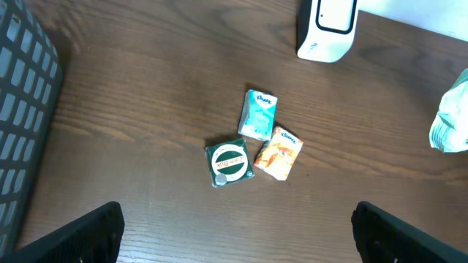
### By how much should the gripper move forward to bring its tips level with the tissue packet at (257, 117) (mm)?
Around 276 millimeters

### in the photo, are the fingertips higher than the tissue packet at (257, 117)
No

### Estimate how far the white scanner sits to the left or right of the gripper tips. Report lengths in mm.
154 millimeters right

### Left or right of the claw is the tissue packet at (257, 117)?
Right

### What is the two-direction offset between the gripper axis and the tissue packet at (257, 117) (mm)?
34 millimeters right, 73 millimeters down

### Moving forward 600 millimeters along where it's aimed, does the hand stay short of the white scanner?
No

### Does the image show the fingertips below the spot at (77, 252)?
No

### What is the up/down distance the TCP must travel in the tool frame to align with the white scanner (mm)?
71 millimeters up

